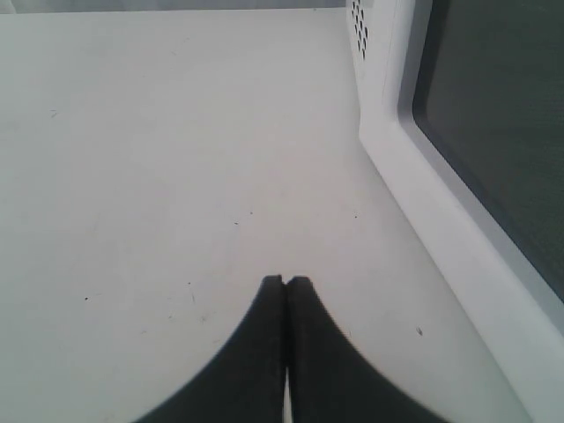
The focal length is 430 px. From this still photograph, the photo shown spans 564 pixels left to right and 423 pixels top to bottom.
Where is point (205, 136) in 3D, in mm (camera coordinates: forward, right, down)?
(403, -69, -52)

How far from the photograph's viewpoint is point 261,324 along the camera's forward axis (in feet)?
0.292

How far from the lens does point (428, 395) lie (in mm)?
219

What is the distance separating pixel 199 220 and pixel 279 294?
225mm

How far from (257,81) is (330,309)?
0.976ft

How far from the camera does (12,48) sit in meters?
0.566

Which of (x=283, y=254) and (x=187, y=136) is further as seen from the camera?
(x=187, y=136)

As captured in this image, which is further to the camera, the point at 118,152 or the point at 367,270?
the point at 118,152

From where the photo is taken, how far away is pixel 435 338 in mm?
243

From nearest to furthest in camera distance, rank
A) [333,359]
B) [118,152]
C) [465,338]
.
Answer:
[333,359], [465,338], [118,152]

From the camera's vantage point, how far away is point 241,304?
0.262 meters

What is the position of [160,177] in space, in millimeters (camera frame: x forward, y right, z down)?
(360, -99, -12)

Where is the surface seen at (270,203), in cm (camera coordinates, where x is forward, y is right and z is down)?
(33.2, -0.8, 0.9)

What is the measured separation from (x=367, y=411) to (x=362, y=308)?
204 millimetres

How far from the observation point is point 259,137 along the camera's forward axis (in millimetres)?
399

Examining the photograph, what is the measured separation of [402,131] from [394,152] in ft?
0.064

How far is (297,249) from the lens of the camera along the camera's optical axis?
0.970 ft

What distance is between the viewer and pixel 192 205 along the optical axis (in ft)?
1.090

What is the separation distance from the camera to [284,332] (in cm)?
8.9

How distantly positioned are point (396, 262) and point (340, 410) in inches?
9.22

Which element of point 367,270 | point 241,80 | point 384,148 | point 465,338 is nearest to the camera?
point 465,338

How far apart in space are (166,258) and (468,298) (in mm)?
189

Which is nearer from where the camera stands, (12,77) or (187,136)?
(187,136)
